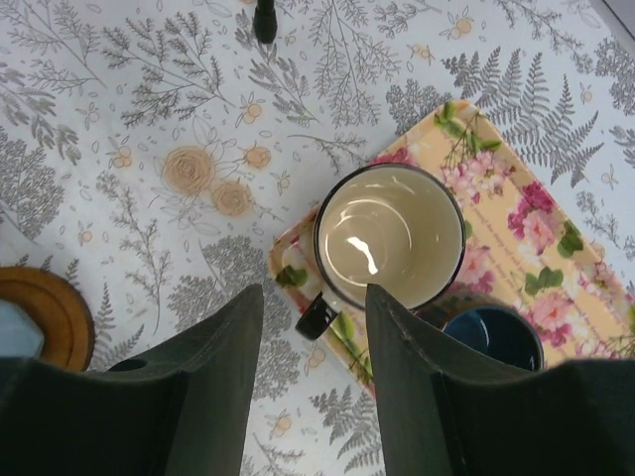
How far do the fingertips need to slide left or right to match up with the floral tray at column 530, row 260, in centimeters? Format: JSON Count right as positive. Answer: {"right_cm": 17.7}
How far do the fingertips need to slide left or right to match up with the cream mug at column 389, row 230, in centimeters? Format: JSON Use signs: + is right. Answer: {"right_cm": 5.8}
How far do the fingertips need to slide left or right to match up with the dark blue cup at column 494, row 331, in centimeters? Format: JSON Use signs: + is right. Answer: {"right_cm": 13.3}
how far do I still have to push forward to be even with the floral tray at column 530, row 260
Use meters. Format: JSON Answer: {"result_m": 0.115}
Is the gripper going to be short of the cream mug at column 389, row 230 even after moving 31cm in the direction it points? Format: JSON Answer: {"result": false}
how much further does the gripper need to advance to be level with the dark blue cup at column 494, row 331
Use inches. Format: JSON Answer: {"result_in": 2.1}
